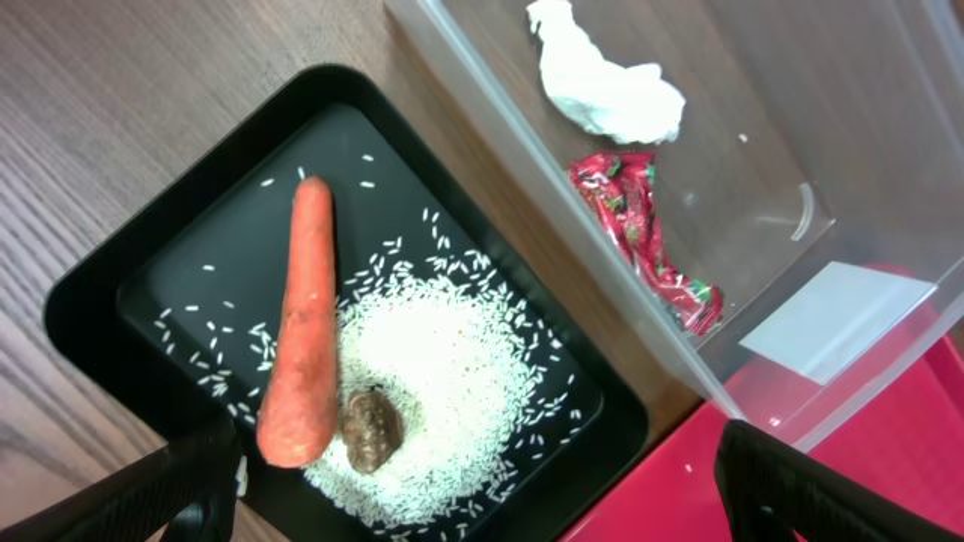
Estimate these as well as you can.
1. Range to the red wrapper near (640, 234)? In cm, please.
29.6 centimetres
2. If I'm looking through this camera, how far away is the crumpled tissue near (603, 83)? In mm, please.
256 millimetres
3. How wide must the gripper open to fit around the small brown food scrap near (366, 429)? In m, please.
0.032 metres
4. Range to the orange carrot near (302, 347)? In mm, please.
243 millimetres
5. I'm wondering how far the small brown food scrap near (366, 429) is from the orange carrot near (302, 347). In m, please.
0.057 metres
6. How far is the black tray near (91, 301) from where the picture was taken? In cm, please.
24.1 centimetres
